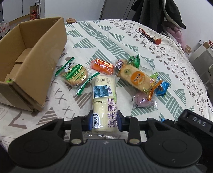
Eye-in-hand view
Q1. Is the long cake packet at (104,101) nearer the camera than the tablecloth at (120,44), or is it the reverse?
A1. The long cake packet

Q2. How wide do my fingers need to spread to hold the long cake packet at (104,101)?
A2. 37 millimeters

